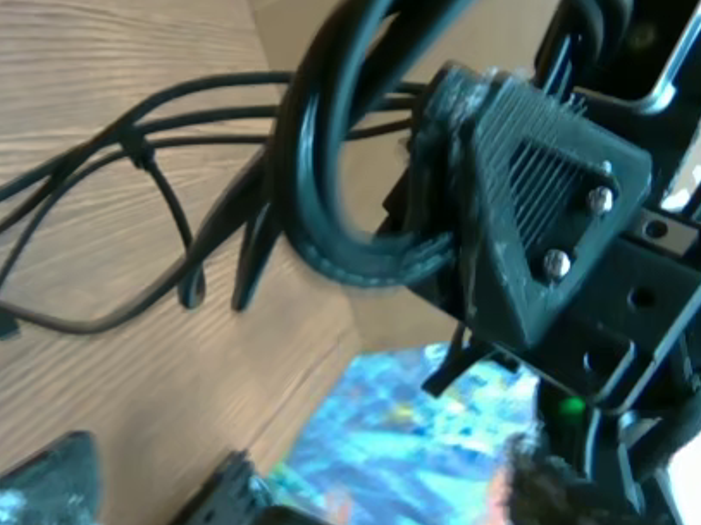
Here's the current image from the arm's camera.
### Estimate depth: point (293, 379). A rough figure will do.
0.75m

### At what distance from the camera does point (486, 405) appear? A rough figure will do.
0.95m

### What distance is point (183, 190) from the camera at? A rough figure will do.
0.62m

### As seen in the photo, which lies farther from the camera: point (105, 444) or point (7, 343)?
Point (105, 444)

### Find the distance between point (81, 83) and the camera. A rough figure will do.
0.52m

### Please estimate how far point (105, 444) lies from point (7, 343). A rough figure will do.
0.12m

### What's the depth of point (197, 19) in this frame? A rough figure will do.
0.72m

